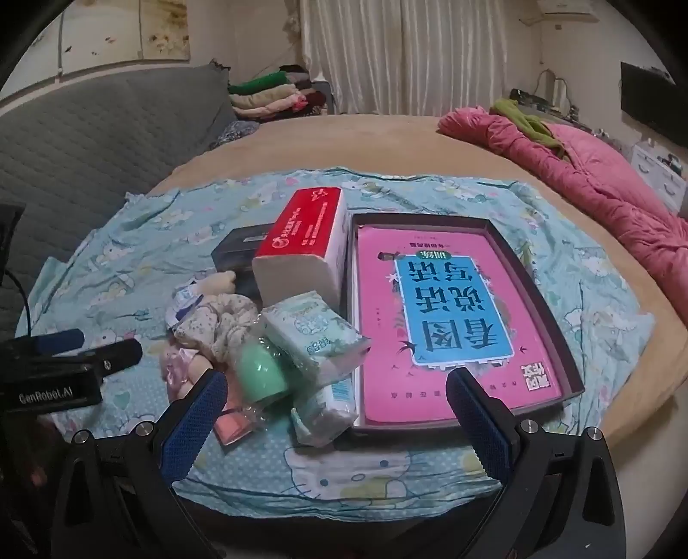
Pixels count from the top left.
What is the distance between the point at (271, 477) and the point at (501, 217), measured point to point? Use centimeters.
54.1
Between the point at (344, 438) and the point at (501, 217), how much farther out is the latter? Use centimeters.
24.2
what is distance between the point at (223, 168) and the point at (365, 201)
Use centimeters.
55.1
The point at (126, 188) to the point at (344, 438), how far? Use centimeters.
98.7
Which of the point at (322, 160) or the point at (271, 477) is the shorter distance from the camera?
point at (271, 477)
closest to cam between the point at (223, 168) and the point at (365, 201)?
point at (365, 201)
